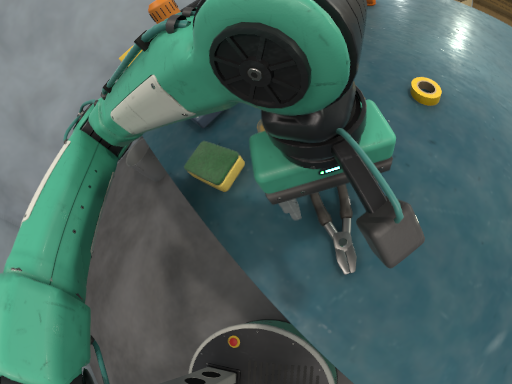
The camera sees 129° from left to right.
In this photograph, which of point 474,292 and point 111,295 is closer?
point 474,292

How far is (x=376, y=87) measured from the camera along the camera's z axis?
36.4cm

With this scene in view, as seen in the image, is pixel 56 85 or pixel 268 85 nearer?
pixel 268 85

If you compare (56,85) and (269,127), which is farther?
(56,85)

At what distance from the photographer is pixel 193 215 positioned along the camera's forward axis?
4.444ft

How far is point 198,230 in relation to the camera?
1.294 m

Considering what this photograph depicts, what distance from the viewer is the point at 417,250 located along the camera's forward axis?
0.769 ft

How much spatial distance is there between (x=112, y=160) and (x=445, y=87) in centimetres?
61.5

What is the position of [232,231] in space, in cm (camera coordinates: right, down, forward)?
(-3.6, 6.0, 34.3)

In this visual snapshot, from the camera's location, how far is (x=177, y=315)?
3.605 feet

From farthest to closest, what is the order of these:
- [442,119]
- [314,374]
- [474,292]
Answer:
[314,374], [442,119], [474,292]

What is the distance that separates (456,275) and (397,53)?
472 millimetres

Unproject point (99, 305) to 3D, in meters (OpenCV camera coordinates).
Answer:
(-1.224, 0.887, 1.327)

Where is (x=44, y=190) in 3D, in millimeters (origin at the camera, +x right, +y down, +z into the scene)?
(-228, -2, 170)

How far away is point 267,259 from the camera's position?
1.000ft

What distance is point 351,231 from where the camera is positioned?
0.918 feet

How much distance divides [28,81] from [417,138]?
227.7cm

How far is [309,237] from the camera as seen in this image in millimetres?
297

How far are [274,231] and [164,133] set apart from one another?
0.390m

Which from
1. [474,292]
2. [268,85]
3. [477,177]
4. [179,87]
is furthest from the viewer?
[477,177]

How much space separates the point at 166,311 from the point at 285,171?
1322 mm

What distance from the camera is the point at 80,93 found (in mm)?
1370

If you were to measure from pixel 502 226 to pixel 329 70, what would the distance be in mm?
363
